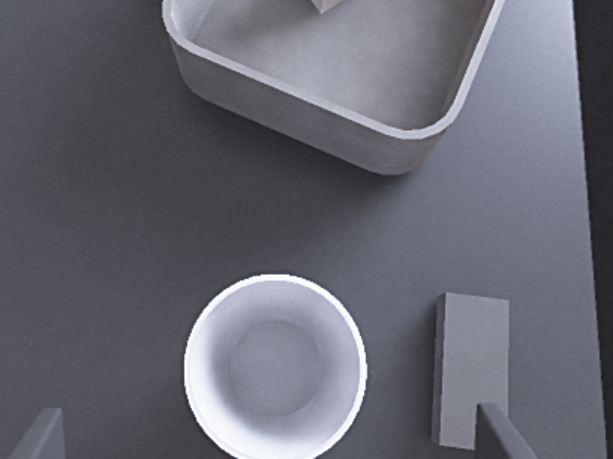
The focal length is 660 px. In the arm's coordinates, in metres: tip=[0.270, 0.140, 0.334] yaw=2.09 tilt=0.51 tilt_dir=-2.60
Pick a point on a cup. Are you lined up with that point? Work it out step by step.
Cup: pixel (275, 369)
Where the gripper would land: (276, 390)
Gap right in the image ~ 0.000 m
Gap up in the image ~ 0.012 m
Image right, in the arm's axes = (cos(yaw), sin(yaw)) = (cos(2.09), sin(2.09)) = (-0.496, 0.868)
Image up, in the arm's axes = (-sin(yaw), cos(yaw)) = (-0.868, -0.496)
Move = gap right * image right + gap up * image up = 0.000 * (-0.496, 0.868) + 0.012 * (-0.868, -0.496) = (-0.010, -0.006) m
Goal = tip + move = (0.270, 0.140) + (-0.010, -0.006) = (0.260, 0.134) m
Length of the move = sqrt((-0.010)**2 + (-0.006)**2) = 0.012 m
Lined up (within 0.02 m)? 0.012 < 0.02, so yes
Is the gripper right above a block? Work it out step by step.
Block: pixel (468, 365)
Where the gripper would land: (276, 390)
Gap right in the image ~ 0.117 m
Gap up in the image ~ 0.014 m
Image right, in the arm's axes = (cos(yaw), sin(yaw)) = (cos(2.09), sin(2.09)) = (-0.496, 0.868)
Image up, in the arm's axes = (-sin(yaw), cos(yaw)) = (-0.868, -0.496)
Move = gap right * image right + gap up * image up = 0.117 * (-0.496, 0.868) + 0.014 * (-0.868, -0.496) = (-0.070, 0.095) m
Goal = tip + move = (0.270, 0.140) + (-0.070, 0.095) = (0.200, 0.235) m
Length of the move = sqrt((-0.070)**2 + 0.095**2) = 0.118 m
Lined up (within 0.02 m)? 0.118 >= 0.02, so no
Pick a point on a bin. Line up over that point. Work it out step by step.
Bin: pixel (403, 3)
Where the gripper would land: (276, 390)
Gap right in the image ~ 0.103 m
Gap up in the image ~ 0.276 m
Image right, in the arm's axes = (cos(yaw), sin(yaw)) = (cos(2.09), sin(2.09)) = (-0.496, 0.868)
Image up, in the arm's axes = (-sin(yaw), cos(yaw)) = (-0.868, -0.496)
Move = gap right * image right + gap up * image up = 0.103 * (-0.496, 0.868) + 0.276 * (-0.868, -0.496) = (-0.291, -0.047) m
Goal = tip + move = (0.270, 0.140) + (-0.291, -0.047) = (-0.021, 0.093) m
Length of the move = sqrt((-0.291)**2 + (-0.047)**2) = 0.295 m
Already lined up (within 0.02 m)? 0.295 >= 0.02, so no
